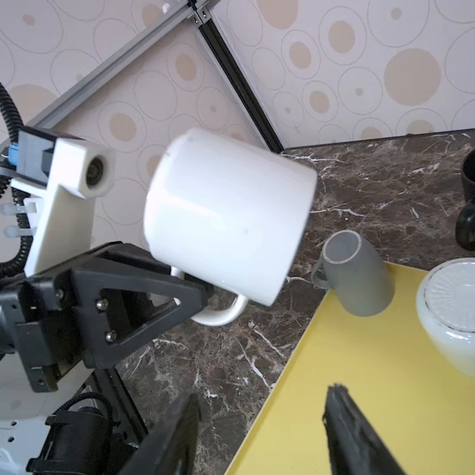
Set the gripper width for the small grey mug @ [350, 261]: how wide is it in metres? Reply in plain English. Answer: 0.079 metres or so.
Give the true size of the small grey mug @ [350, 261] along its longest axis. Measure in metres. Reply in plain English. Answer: close to 0.117 metres
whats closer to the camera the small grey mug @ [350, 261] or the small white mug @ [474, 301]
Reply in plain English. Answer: The small white mug is closer to the camera.
